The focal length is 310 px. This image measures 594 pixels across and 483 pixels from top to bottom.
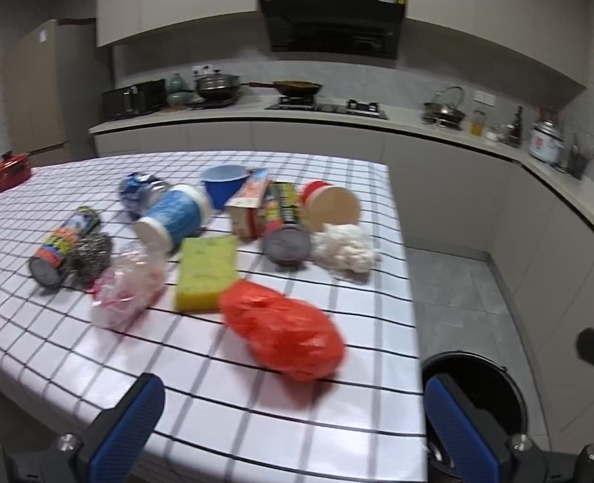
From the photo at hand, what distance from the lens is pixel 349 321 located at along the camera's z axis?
0.28 meters

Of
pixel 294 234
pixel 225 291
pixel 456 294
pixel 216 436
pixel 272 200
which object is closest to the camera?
pixel 216 436

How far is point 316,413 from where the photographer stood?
198mm

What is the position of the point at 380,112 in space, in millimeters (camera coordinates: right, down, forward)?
(529, -837, 1825)

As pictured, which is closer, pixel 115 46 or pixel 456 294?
pixel 456 294

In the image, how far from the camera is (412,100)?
2.01 metres

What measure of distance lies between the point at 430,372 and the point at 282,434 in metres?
0.39

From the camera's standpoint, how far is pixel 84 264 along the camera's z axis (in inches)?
11.56

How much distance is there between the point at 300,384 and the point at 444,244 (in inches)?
77.91

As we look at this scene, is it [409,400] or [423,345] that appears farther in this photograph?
[423,345]

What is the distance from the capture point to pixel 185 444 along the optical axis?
16.9 cm

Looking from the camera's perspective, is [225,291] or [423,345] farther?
[423,345]

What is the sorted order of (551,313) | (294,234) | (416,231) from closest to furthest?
(294,234)
(551,313)
(416,231)

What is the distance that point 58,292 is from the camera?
0.968 feet

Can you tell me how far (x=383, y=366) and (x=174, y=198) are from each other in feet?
0.99

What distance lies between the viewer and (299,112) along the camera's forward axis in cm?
170.6

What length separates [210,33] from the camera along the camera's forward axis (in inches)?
76.91

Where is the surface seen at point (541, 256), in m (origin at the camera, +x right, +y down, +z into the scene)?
(1.251, 0.023, 1.232)

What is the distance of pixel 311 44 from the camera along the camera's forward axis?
1872 millimetres

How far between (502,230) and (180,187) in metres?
1.97

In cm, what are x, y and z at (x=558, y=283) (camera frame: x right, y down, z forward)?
(121.6, 13.8, 105.8)

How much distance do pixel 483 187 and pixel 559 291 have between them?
2.741 ft

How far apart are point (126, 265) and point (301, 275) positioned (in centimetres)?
18.0
